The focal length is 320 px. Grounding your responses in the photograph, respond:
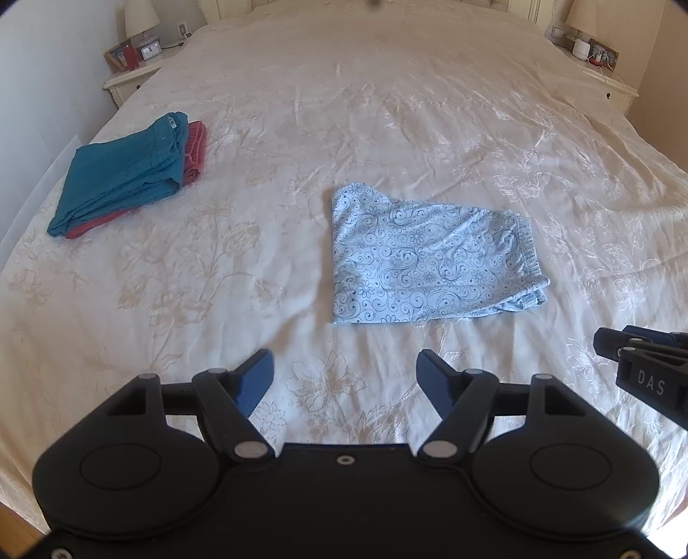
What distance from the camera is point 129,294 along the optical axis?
15.01 inches

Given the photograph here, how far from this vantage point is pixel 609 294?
0.36 meters

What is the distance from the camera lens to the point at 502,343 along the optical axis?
1.101 feet

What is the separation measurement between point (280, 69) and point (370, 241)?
2.133ft

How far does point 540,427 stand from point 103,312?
0.50m

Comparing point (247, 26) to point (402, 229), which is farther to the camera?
point (247, 26)

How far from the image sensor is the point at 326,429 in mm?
297

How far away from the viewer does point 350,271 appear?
391 millimetres

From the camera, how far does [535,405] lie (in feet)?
0.24

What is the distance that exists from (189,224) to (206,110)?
382mm

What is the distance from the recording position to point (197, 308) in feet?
1.22

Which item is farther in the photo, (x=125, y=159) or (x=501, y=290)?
(x=125, y=159)

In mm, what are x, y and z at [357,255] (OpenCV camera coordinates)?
(13, -33, 404)

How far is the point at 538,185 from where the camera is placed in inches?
18.66

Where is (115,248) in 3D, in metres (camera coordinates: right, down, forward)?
(-0.380, -0.055, 0.426)

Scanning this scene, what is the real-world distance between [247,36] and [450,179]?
1049mm

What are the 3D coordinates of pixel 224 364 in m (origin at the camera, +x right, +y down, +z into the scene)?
(-0.139, 0.094, 0.337)

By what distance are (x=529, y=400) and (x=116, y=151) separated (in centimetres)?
73.2

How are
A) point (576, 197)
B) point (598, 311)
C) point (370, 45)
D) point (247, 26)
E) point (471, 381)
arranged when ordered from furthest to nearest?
point (247, 26) → point (370, 45) → point (576, 197) → point (598, 311) → point (471, 381)

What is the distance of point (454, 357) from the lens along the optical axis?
33.1 centimetres

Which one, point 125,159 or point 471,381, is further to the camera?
point 125,159

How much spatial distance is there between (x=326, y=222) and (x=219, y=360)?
0.23 meters

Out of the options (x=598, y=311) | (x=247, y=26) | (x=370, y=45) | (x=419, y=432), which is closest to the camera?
(x=419, y=432)
